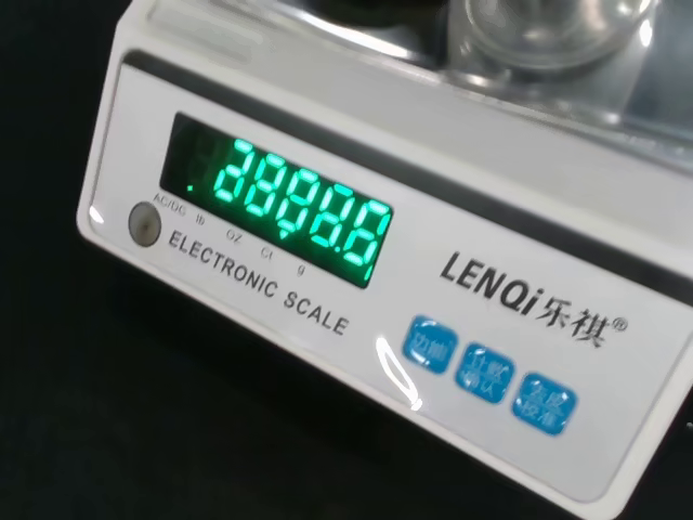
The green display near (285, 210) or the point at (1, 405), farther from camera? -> Of the green display near (285, 210) and the point at (1, 405), the one with the larger depth is the point at (1, 405).
